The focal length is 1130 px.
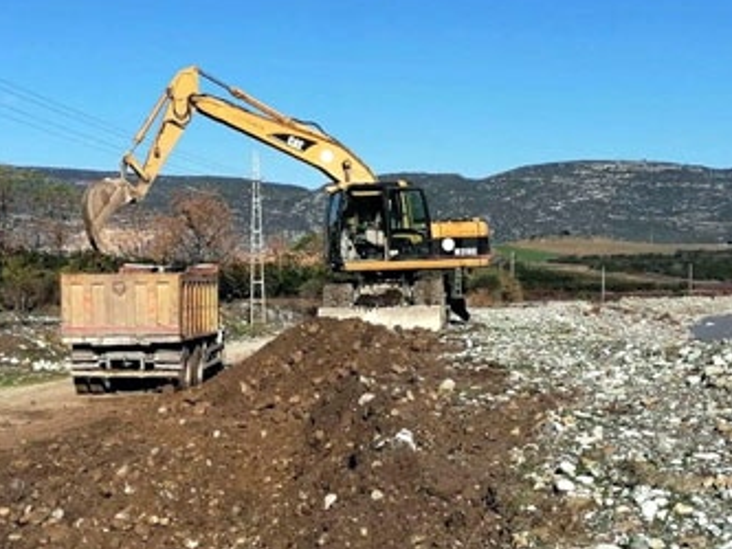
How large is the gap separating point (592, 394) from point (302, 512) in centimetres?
433

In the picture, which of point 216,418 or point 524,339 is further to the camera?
point 524,339

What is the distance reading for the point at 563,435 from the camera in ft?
34.2

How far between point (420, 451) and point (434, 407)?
2.07 metres

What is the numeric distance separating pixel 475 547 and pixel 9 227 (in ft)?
226

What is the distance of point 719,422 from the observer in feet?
34.1

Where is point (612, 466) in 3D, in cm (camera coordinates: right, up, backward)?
(200, -156, -926)

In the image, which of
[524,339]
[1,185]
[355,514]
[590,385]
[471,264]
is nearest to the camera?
[355,514]

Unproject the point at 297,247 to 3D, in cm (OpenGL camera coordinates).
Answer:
(-376, 151, -6217)

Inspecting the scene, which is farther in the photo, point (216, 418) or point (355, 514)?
point (216, 418)

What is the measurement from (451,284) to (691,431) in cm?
1602

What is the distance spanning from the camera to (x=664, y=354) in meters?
15.5

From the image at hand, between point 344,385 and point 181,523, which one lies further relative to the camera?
point 344,385

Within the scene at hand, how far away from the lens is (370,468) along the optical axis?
991 cm

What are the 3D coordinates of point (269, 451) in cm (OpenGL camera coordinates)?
(-106, -194, -1237)

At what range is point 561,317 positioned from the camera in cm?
3818

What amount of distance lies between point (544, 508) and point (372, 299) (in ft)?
49.7

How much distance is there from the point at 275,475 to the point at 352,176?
13.4m

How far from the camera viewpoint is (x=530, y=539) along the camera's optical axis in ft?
25.7

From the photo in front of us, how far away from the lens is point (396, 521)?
8.52 m

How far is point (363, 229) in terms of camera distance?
2359cm

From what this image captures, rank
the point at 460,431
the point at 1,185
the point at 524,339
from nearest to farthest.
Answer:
the point at 460,431 < the point at 524,339 < the point at 1,185

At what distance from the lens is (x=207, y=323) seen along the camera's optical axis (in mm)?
20692
